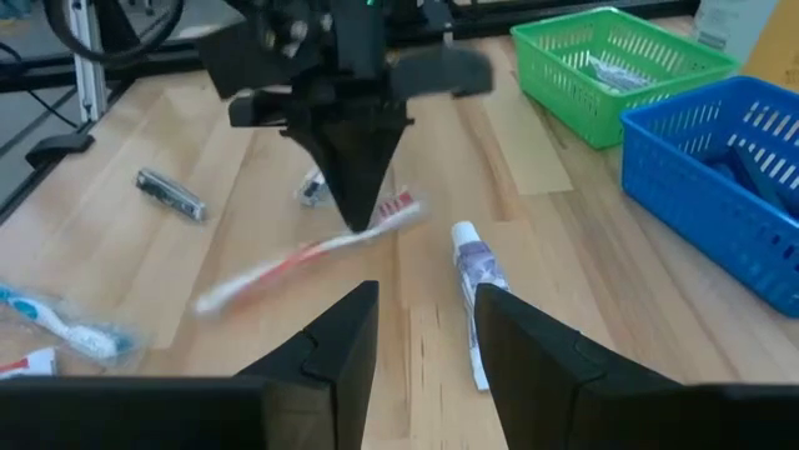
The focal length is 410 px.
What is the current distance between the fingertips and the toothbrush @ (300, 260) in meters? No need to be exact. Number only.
0.18
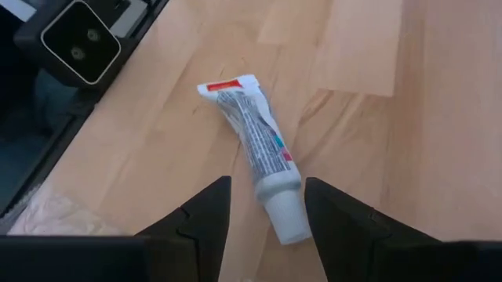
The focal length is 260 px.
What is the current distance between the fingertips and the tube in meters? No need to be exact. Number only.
0.02
